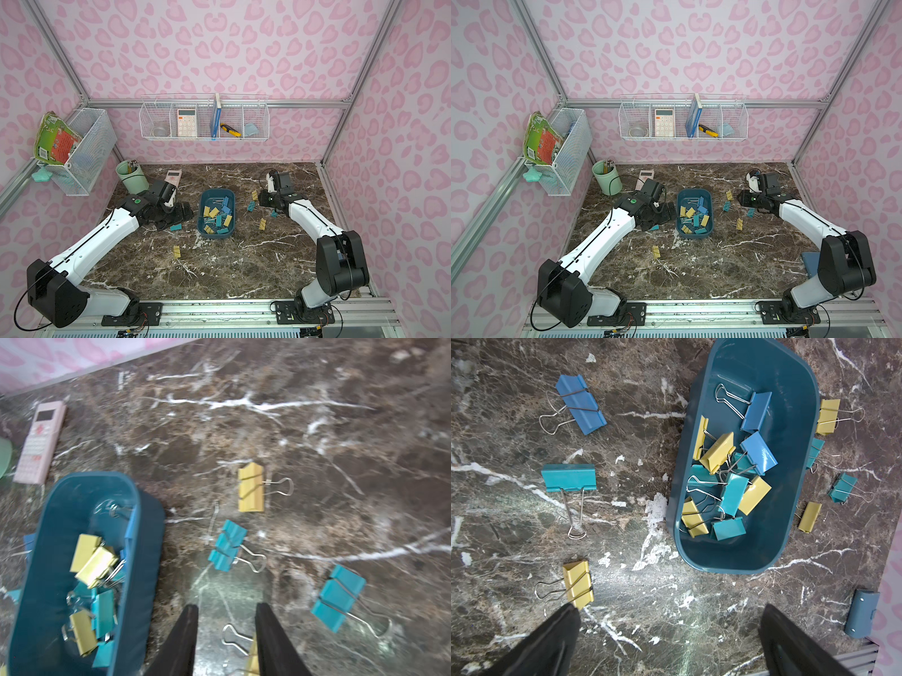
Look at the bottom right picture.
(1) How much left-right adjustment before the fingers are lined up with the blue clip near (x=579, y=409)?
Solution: left by 8.6 centimeters
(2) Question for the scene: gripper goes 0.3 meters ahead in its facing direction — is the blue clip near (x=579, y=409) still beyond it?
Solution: no
